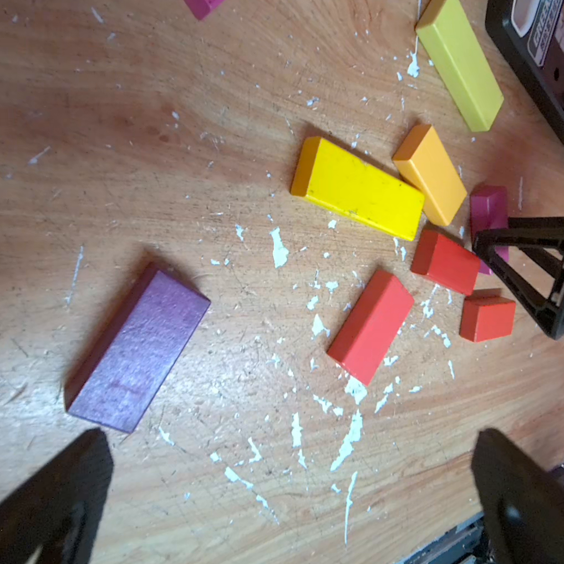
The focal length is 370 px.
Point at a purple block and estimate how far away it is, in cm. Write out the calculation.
Pixel: (137, 351)
Endpoints: (97, 325), (170, 370)
Size in the image = sqrt((170 - 97)**2 + (370 - 325)**2) = 86 px
True size ~ 3.4 cm
Depth = focal length * true size / size in the image = 370 * 3.4 / 86 = 14.6 cm
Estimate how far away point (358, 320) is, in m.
0.224
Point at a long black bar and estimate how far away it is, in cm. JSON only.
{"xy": [540, 59], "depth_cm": 29.2}
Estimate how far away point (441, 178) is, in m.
0.241
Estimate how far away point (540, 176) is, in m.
0.347
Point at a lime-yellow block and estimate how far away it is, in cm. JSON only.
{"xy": [460, 61], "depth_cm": 23.7}
